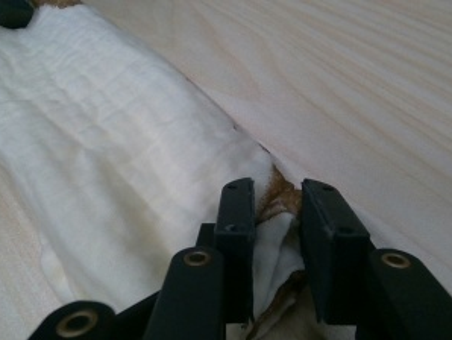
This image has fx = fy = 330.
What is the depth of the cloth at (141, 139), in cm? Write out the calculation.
True size ≈ 6.8 cm
Edge pixels: (24, 200), (211, 103)
Size in the image = sqrt((211 - 24)^2 + (200 - 103)^2) = 211 px
Depth = focal length * true size / size in the image = 330 * 6.8 / 211 = 10.6 cm
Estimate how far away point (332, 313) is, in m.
0.073
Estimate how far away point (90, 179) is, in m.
0.098
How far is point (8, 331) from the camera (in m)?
0.110
